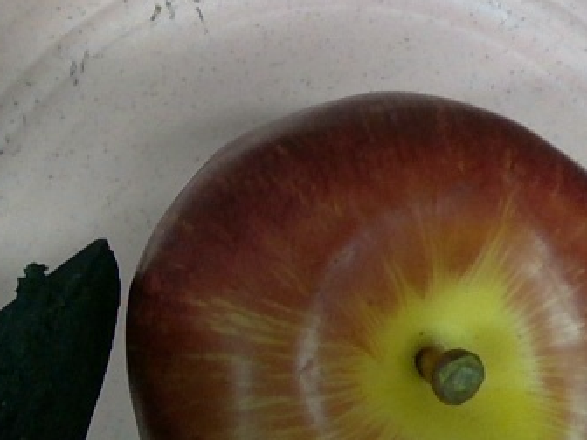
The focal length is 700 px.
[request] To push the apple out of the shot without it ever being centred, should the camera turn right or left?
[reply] left
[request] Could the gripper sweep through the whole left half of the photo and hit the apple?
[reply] no
